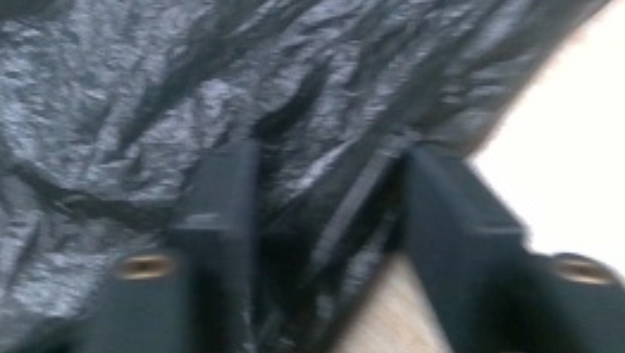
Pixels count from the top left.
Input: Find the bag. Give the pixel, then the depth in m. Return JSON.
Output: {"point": [70, 36], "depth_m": 0.153}
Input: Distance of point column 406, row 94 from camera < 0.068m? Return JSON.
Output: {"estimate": false}
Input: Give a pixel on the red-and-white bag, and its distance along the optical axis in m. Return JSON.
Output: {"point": null, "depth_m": null}
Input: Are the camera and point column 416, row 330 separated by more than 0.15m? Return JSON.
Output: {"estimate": false}
